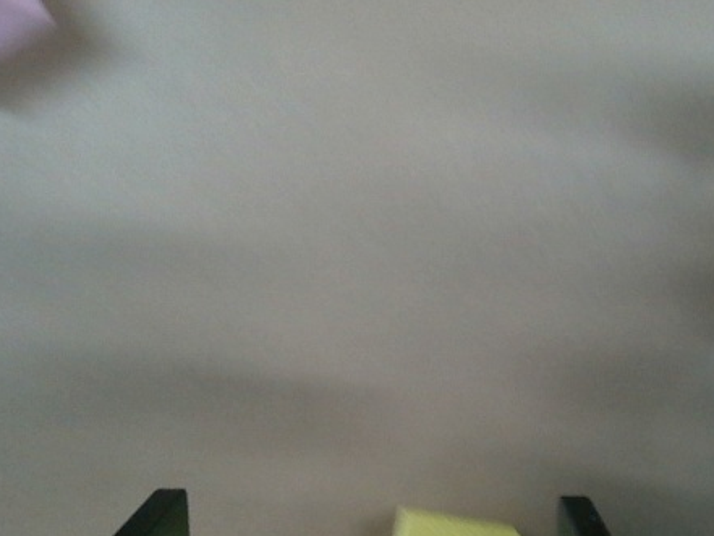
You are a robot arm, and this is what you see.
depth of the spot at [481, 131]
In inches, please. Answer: ~11.6 in
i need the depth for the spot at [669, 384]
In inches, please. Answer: ~11.7 in
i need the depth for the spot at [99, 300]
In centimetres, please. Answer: ~31.5 cm
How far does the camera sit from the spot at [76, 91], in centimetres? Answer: ~30.8 cm
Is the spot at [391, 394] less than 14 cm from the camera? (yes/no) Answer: no
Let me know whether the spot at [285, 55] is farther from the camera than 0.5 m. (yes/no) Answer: no
